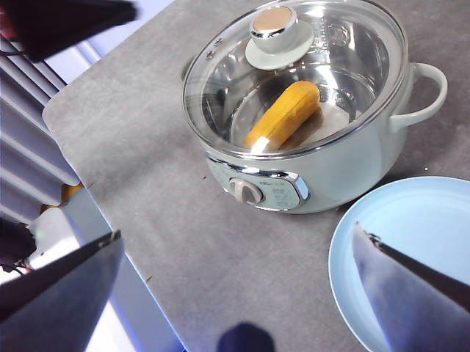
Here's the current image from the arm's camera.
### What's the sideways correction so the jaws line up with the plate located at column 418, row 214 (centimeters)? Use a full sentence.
With respect to the gripper tips, the lateral displacement of the plate located at column 418, row 214 is 19.3 centimeters right.

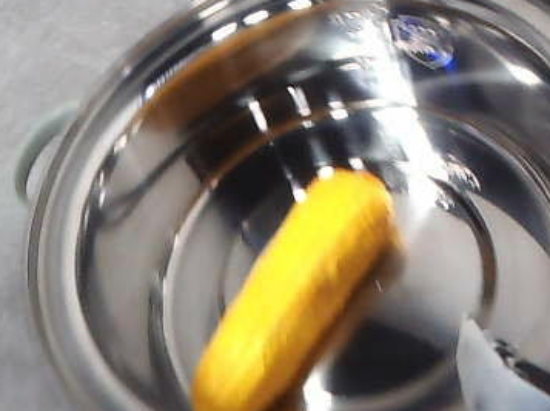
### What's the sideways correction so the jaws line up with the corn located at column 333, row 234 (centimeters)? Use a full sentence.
With respect to the gripper tips, the lateral displacement of the corn located at column 333, row 234 is 4.6 centimeters right.

